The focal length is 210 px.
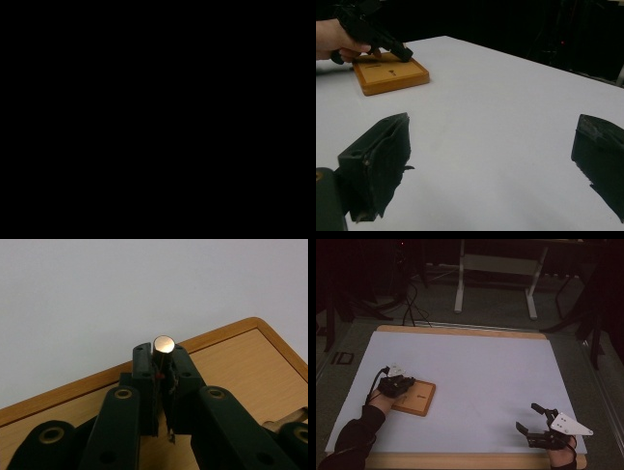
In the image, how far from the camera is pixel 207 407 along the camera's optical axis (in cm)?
6.5

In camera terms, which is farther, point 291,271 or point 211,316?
point 291,271

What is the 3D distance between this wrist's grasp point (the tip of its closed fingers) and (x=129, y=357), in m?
0.036

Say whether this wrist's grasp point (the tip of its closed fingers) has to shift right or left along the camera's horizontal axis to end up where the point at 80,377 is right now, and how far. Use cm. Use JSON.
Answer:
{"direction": "left", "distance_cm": 4.9}

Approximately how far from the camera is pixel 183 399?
77 mm

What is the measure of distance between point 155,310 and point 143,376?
0.102m

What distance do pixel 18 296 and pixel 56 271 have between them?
42mm

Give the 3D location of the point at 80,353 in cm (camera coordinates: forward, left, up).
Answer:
(14.4, 5.2, 0.1)

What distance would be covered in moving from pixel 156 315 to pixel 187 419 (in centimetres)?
10.3

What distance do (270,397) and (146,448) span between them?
0.231 ft

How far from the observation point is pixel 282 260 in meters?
0.212

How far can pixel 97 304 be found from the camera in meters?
0.169

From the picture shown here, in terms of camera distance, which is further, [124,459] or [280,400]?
[280,400]

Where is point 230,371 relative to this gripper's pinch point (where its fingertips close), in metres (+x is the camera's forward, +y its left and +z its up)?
(0.005, -0.042, -0.002)

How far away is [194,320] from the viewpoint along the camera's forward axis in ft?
0.542

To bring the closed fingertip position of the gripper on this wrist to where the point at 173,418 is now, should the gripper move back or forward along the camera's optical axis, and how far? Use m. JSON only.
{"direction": "back", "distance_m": 0.034}

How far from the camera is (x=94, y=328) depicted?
156 millimetres

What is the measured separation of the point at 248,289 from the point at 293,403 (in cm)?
11.2

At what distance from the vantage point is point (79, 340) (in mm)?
149

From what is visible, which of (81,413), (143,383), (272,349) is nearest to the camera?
(143,383)

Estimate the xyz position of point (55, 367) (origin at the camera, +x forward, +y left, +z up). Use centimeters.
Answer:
(13.7, 6.7, -0.9)

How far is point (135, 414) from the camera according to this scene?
6.1 centimetres

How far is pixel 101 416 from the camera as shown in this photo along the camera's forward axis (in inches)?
2.33

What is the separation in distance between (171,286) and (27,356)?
128 millimetres

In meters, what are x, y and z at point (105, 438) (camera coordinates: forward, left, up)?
(0.051, 0.012, -0.021)

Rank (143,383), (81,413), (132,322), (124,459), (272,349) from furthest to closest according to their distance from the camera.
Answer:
1. (132,322)
2. (272,349)
3. (81,413)
4. (143,383)
5. (124,459)

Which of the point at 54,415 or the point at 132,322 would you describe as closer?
the point at 54,415
